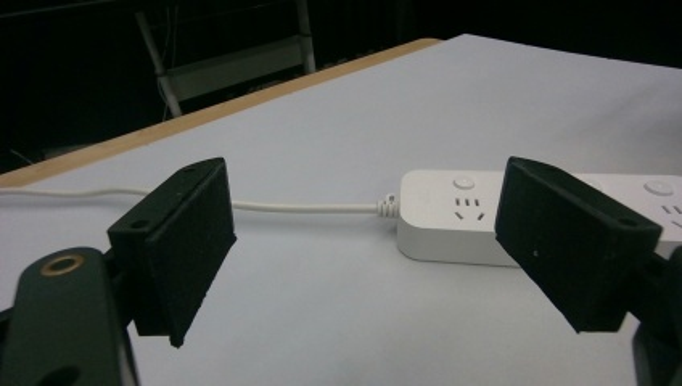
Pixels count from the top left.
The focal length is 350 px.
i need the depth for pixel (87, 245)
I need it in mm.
~287 mm.
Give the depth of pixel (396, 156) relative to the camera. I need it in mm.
~354 mm.
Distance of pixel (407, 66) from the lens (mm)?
~572 mm.
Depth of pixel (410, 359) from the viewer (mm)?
~190 mm.
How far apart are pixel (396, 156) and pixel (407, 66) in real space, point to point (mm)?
~283 mm.
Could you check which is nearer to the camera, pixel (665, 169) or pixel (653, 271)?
Pixel (653, 271).
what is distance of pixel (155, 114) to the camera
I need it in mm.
~1643 mm.
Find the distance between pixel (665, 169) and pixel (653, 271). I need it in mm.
~319 mm.
